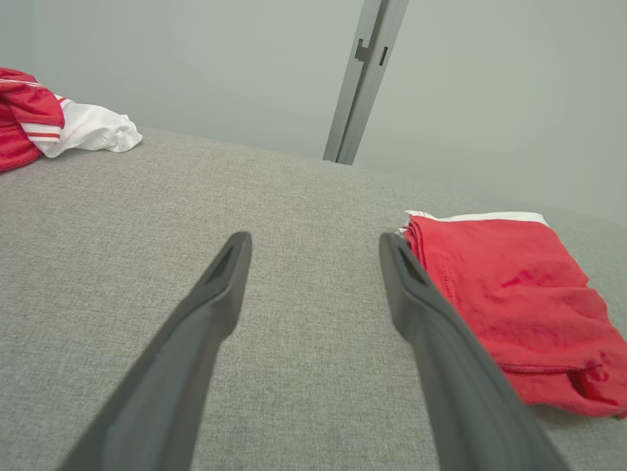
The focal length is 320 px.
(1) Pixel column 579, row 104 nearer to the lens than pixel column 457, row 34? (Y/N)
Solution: N
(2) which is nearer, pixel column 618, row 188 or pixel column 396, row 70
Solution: Pretty sure it's pixel column 396, row 70.
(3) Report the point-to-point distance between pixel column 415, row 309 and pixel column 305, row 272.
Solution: Estimated: 168mm.
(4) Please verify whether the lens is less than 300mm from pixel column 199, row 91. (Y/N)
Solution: N
